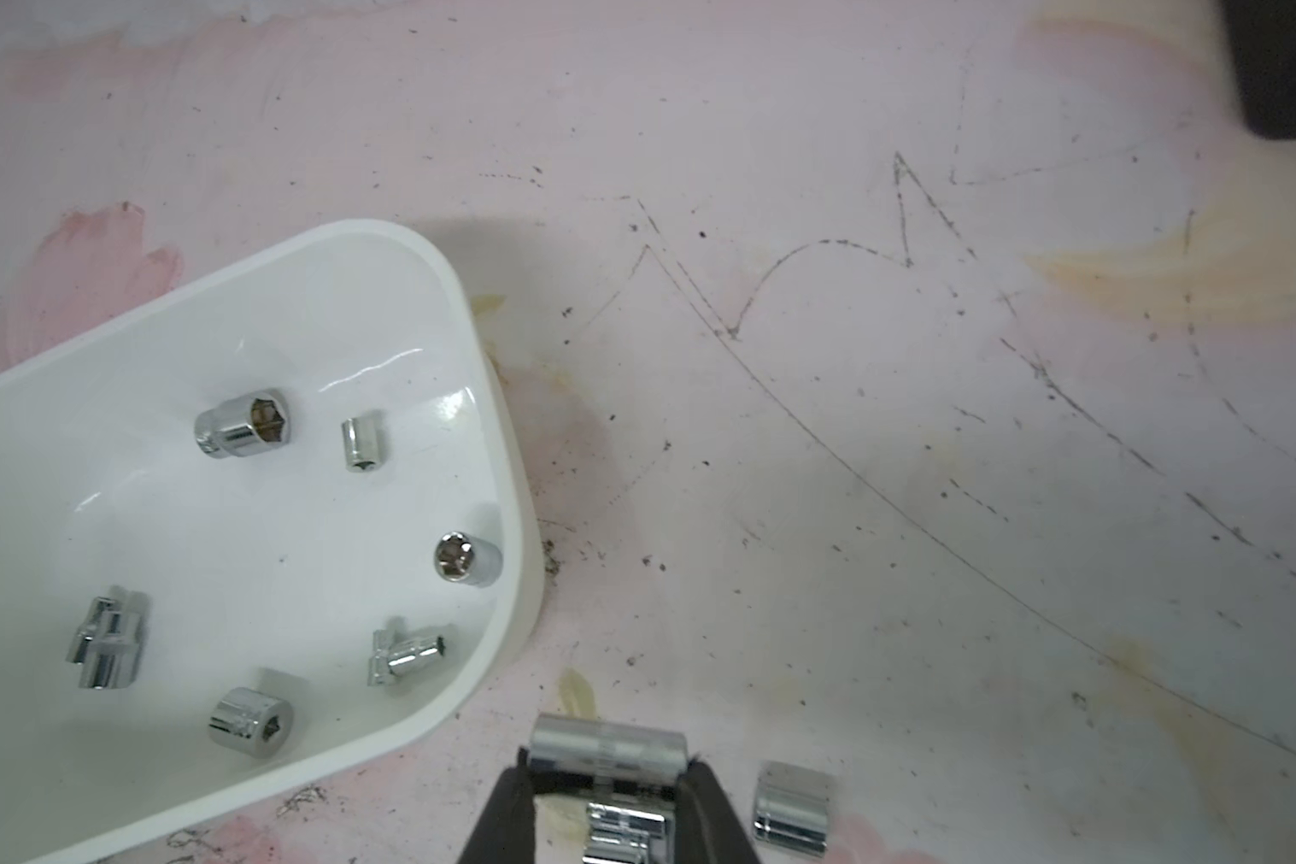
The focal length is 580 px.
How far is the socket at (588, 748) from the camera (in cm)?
9.4
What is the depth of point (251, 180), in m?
0.310
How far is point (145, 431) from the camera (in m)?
0.256
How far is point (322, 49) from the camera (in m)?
0.325
